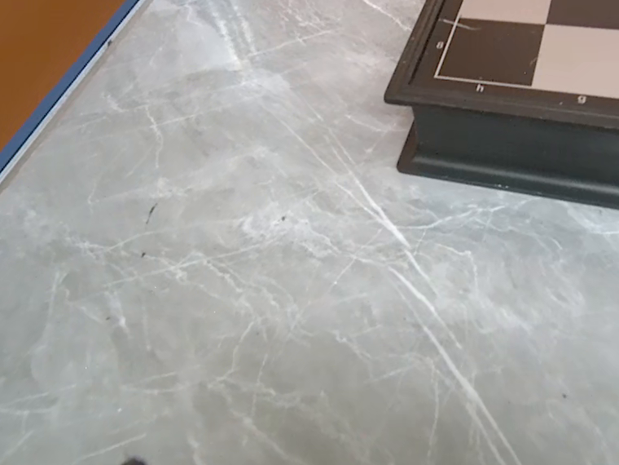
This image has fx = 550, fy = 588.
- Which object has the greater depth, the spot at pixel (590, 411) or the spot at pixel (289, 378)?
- The spot at pixel (289, 378).
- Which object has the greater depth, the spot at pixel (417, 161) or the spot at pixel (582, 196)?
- The spot at pixel (417, 161).
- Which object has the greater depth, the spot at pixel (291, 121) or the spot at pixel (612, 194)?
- The spot at pixel (291, 121).
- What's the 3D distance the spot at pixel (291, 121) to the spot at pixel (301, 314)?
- 0.094 metres.
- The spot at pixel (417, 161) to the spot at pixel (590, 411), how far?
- 0.107 metres.
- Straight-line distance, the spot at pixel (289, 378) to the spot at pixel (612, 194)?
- 0.128 metres.
